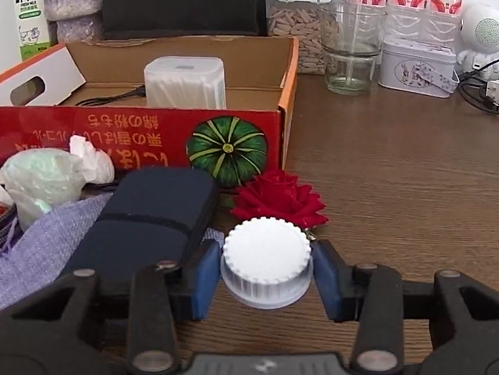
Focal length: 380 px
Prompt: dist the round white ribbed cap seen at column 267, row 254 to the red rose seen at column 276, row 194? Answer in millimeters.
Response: 112 mm

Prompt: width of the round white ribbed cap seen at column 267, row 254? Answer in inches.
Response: 1.2 in

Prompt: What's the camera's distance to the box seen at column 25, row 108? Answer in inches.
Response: 10.6 in

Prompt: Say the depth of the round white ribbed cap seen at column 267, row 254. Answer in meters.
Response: 0.125 m

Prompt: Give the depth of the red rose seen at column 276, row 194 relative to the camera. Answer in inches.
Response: 9.3 in

